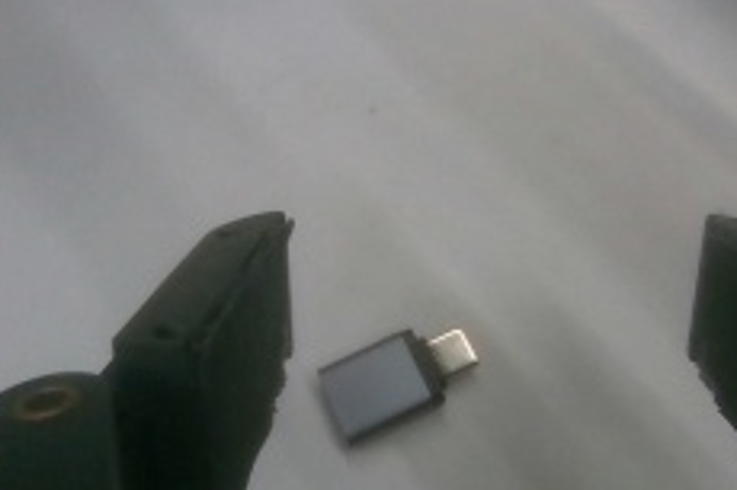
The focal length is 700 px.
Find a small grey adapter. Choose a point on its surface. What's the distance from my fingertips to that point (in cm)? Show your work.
Where the fingertips would meet: pixel (482, 264), depth ≈ 11.2 cm
Small grey adapter: pixel (392, 382), depth ≈ 11.9 cm
Ahead = object depth − fingertip depth = 11.9 − 11.2 = 0.7 cm
Right of the fingertips ≈ -1.5 cm
Down from the fingertips ≈ 2.1 cm
Straight-line distance = √(ahead² + right² + down²) = √(0.7² + (-1.5)² + 2.1²) = 2.7 cm
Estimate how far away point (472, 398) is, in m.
0.124
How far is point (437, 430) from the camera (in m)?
0.122
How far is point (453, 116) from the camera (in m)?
0.150
